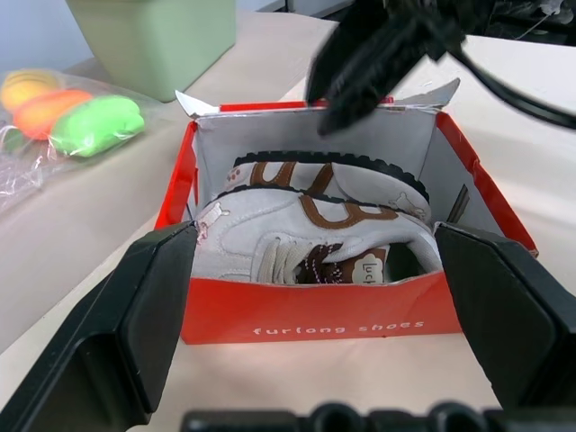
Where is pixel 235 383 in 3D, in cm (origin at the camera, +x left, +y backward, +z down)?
(3.0, -19.9, 9.4)

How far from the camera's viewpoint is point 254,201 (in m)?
0.21

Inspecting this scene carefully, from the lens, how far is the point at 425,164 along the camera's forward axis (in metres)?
0.28

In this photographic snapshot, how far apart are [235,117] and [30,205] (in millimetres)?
221

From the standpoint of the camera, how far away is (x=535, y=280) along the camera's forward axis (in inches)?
2.58

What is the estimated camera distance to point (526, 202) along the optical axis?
0.29m

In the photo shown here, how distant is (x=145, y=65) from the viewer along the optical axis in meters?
0.42

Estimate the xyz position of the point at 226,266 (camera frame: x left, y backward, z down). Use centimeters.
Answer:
(3.4, -19.7, 2.8)

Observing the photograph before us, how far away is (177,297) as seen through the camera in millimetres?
84

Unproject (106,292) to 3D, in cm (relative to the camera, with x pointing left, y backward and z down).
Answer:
(3.3, -6.4, 1.4)

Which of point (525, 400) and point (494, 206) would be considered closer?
point (525, 400)

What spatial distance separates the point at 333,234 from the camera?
20.0 cm

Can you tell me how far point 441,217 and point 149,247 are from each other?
225mm

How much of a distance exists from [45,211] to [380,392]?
316mm

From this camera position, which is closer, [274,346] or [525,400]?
[525,400]

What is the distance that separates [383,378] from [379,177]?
12.1 centimetres

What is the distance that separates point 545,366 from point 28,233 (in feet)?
1.18

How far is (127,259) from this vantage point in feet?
0.23

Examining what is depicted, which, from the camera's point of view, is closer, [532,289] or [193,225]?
[532,289]

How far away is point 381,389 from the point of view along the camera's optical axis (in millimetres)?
193

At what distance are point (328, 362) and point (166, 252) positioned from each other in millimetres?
158

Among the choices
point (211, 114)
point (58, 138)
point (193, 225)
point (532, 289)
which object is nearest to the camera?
point (532, 289)

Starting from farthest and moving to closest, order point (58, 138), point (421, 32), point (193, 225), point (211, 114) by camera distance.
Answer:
point (58, 138), point (211, 114), point (421, 32), point (193, 225)
